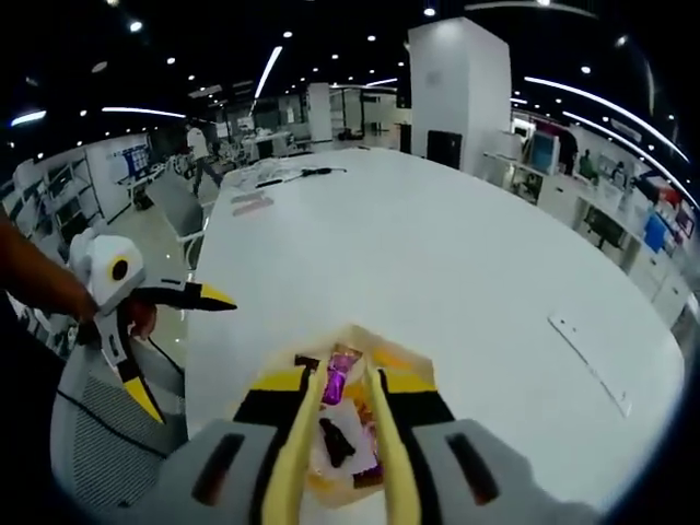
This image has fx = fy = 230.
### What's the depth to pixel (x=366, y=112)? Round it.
5.42 metres

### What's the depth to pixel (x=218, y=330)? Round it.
0.32 metres

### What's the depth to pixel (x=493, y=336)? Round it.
0.28 metres

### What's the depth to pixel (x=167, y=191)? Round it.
1.00 metres

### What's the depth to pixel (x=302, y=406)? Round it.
0.07 metres

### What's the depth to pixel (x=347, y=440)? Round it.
0.17 metres

